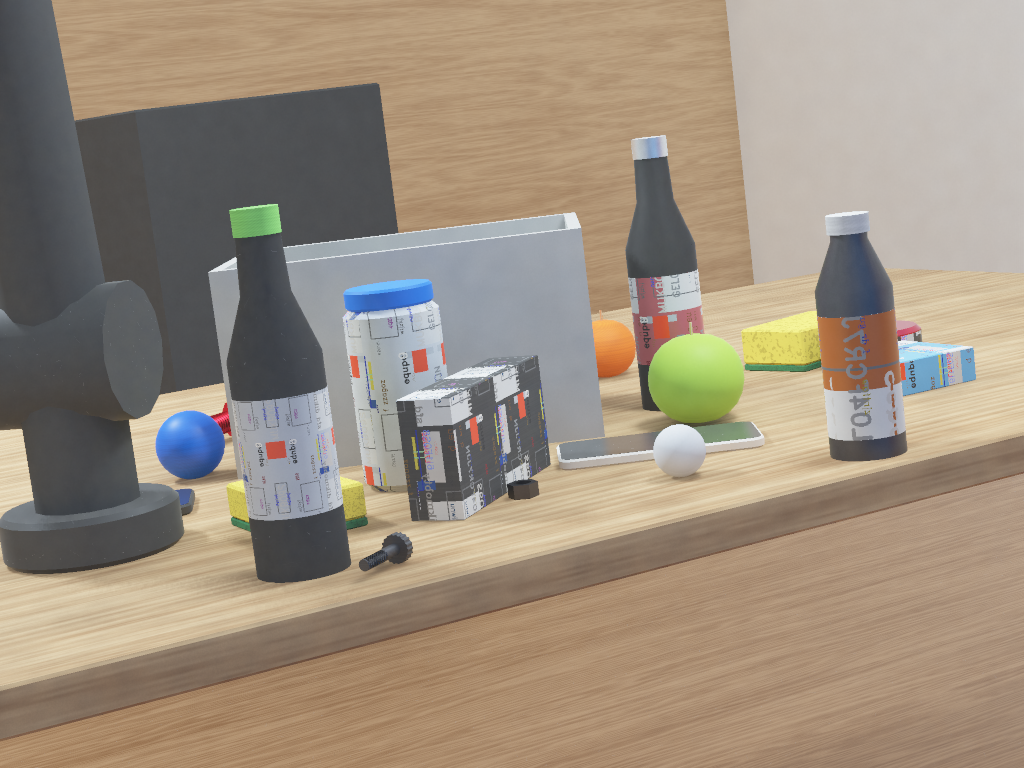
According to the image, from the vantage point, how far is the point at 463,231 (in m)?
1.688

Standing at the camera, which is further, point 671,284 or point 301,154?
point 301,154

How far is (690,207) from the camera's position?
619.7 cm

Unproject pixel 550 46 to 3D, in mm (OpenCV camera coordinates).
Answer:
(119, -1041, 5812)

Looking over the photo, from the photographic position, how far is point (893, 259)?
588.1 cm

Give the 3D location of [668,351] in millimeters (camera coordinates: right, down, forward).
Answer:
(126, -26, 1513)

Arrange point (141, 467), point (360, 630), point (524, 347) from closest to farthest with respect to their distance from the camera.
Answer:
point (360, 630)
point (524, 347)
point (141, 467)

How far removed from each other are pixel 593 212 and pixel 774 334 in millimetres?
4241

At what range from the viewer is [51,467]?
1282 mm

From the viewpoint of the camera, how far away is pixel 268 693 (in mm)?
3213

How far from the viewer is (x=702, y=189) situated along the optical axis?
245.08 inches

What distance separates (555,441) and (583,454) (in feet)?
0.355

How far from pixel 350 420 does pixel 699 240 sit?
4.792m

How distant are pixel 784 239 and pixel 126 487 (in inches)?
200.91

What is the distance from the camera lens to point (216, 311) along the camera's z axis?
1.510 meters

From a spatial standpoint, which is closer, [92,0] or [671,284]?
[671,284]

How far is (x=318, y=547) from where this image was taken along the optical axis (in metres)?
1.166

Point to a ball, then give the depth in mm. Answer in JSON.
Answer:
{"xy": [190, 444], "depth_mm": 1526}
